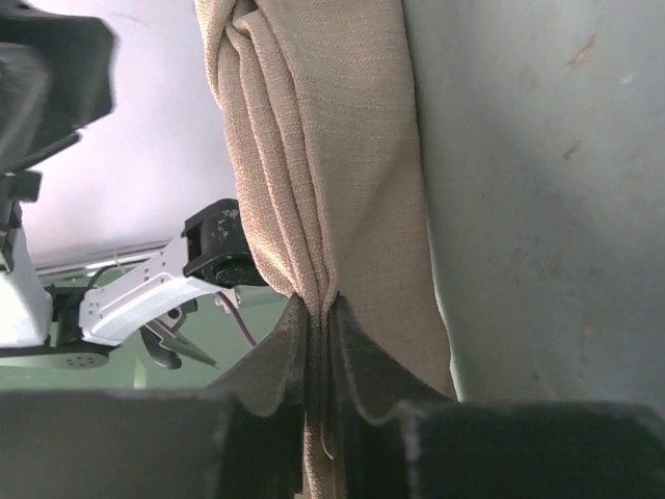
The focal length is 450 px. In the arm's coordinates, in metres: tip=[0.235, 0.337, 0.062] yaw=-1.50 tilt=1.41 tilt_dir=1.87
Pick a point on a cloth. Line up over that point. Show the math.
Cloth: at (307, 57)
Where the gripper would land: (387, 290)
Offset right in the picture: about -0.062 m
Offset up in the picture: about 0.044 m
Picture right, in the arm's axes = (cos(yaw), sin(yaw)) = (cos(-1.50), sin(-1.50)) = (0.071, -0.997)
Picture up, in the arm's axes = (-sin(yaw), cos(yaw)) = (0.997, 0.071)
Move = offset right * picture right + offset up * picture up = -0.062 * (0.071, -0.997) + 0.044 * (0.997, 0.071) = (0.039, 0.065) m
Goal = tip + move = (0.235, 0.337) + (0.039, 0.065) = (0.274, 0.402) m
Length of the move = sqrt(0.039^2 + 0.065^2) = 0.076 m
Lined up to begin with (within 0.02 m)? 0.076 >= 0.02, so no
